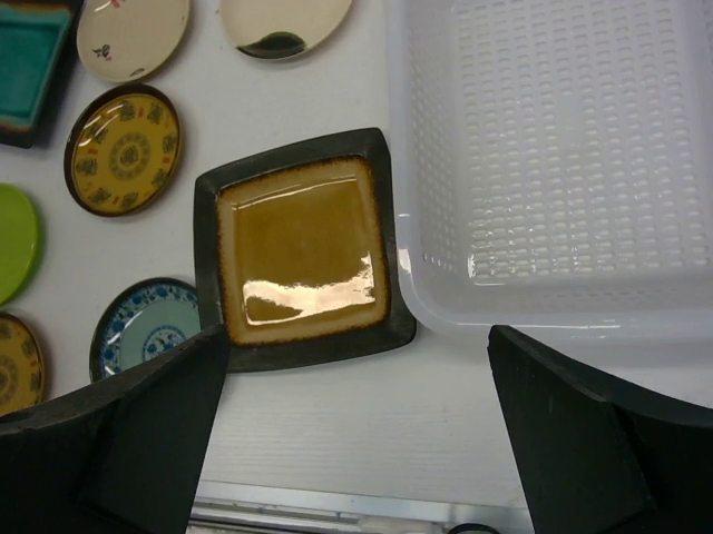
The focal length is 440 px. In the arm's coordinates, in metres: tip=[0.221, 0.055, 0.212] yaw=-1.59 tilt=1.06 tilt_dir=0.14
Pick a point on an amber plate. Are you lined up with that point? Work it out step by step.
Amber plate: pixel (390, 327)
Going straight down, the gripper lands at: (433, 347)
Gap right in the image ≈ -0.030 m
Gap up in the image ≈ 0.015 m
Image right, in the arm's axes = (cos(yaw), sin(yaw)) = (cos(-1.59), sin(-1.59)) = (-0.019, -1.000)
Image up, in the arm's axes = (-sin(yaw), cos(yaw)) = (1.000, -0.019)
Move = gap right × image right + gap up × image up = -0.030 × (-0.019, -1.000) + 0.015 × (1.000, -0.019) = (0.016, 0.030) m
New position = tip + move = (0.221, 0.055) + (0.016, 0.030) = (0.237, 0.085) m
Length of the move = √(0.016² + 0.030²) = 0.034 m
Lined up (within 0.02 m)? 0.034 ≥ 0.02, so no
